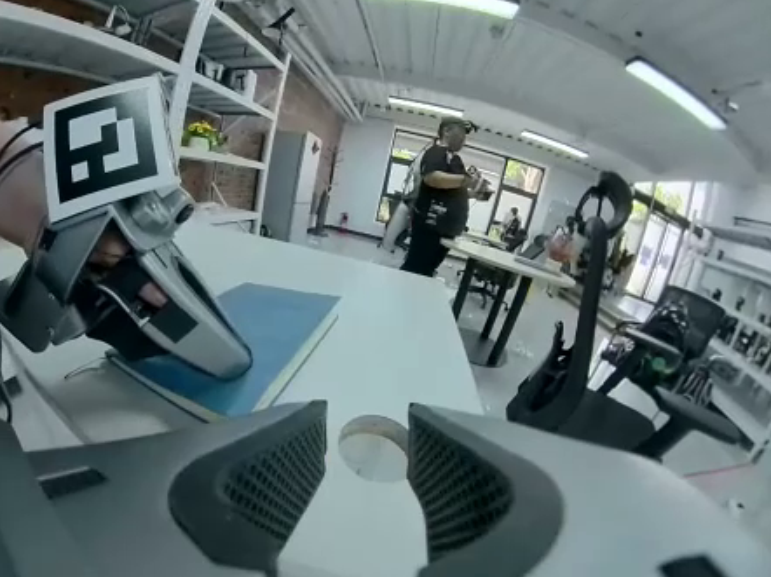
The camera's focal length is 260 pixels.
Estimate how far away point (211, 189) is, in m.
2.247
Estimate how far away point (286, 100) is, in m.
3.014
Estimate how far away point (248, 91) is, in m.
1.549
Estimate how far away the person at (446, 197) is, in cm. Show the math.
Physical span ≈ 39.2 cm
Edge pixels: (414, 193), (467, 201)
Apparent span = √((467 − 414)² + (201 − 193)²) = 54 px
Depth = focal length × physical span ÷ apparent span = 260 × 39.2 ÷ 54 = 188.7 cm
